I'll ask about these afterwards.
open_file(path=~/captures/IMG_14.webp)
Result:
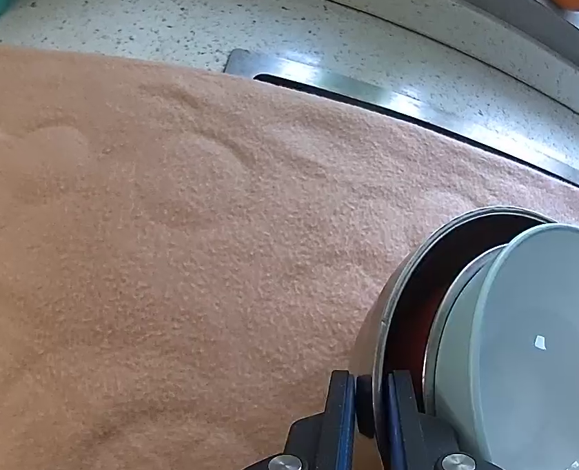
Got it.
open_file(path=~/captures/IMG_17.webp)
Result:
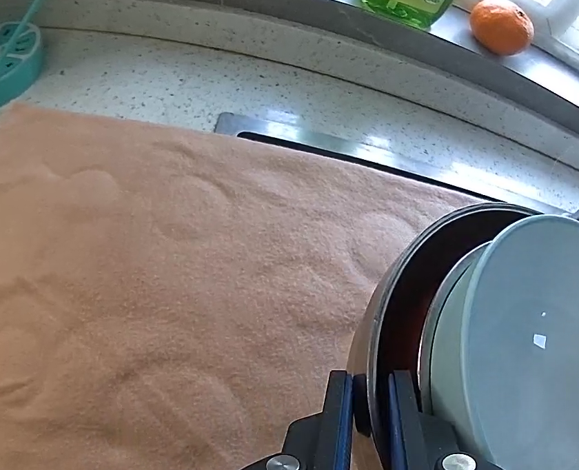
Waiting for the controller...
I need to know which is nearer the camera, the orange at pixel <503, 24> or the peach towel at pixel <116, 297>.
the peach towel
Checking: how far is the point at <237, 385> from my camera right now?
22.7 centimeters
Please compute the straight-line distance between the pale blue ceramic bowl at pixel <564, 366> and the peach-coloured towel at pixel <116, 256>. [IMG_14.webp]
18.1 centimeters
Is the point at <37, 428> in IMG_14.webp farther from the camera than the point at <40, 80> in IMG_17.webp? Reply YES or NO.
NO
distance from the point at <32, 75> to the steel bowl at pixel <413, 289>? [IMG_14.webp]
22.6 centimeters
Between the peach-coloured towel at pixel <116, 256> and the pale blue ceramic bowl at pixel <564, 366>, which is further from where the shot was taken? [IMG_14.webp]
the peach-coloured towel
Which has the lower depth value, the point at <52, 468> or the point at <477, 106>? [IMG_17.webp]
the point at <52, 468>
